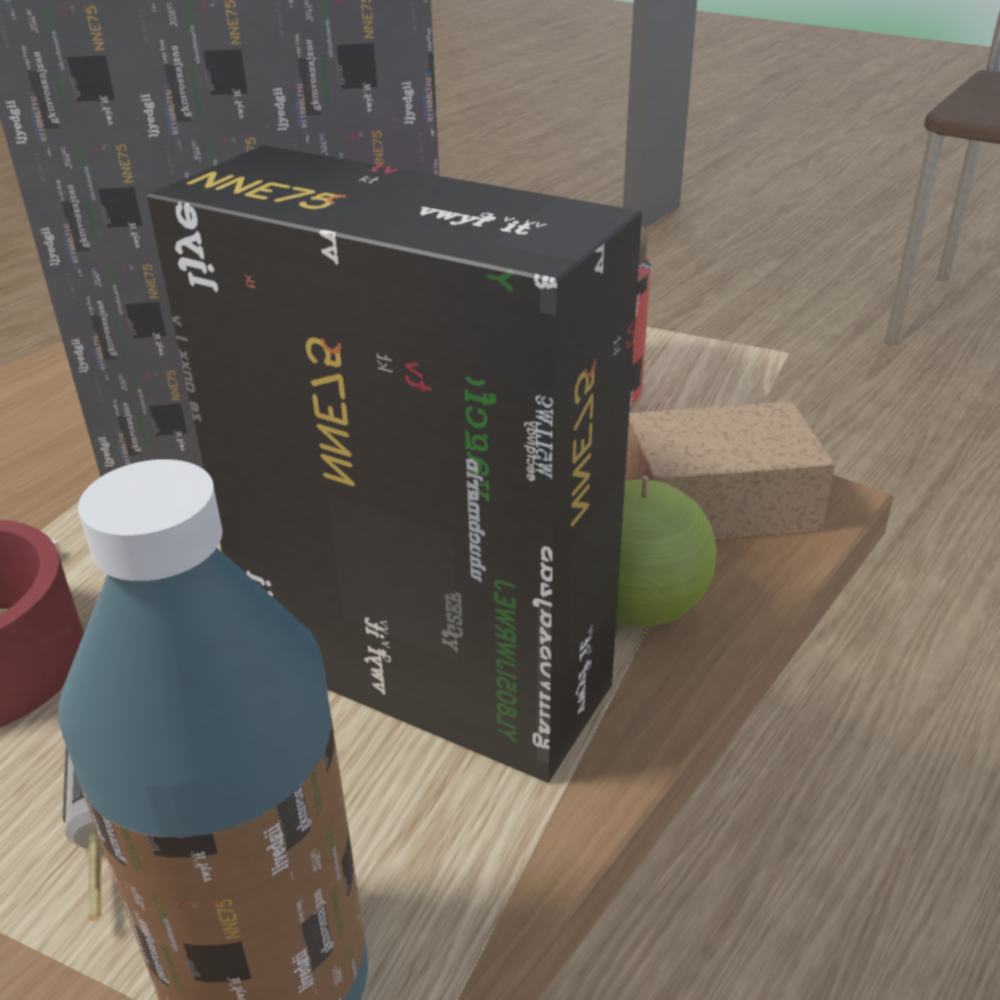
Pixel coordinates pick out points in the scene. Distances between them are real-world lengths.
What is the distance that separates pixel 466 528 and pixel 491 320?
3.25 inches

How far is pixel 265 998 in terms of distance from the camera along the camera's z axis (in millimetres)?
310

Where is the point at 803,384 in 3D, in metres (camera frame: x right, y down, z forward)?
(0.591, -0.225, 2.082)

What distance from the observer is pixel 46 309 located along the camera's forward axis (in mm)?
2414

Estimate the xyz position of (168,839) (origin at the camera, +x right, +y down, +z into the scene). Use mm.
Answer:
(-82, 84, 265)

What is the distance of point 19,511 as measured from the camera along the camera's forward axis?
0.583m

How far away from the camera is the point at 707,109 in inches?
142.89

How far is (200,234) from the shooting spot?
360 mm

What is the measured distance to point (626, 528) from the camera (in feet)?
1.520

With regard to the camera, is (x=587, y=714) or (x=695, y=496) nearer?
(x=587, y=714)

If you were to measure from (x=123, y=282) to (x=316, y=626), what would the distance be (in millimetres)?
188

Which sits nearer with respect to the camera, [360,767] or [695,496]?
[360,767]

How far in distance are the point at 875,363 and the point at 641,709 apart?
186.2 cm

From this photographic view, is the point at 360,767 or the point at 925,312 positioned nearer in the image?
the point at 360,767

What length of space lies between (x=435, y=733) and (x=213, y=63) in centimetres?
29.4

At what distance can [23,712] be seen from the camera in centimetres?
45.7

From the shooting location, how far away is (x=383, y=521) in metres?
0.391

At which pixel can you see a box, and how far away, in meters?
[416, 428], 0.358 meters
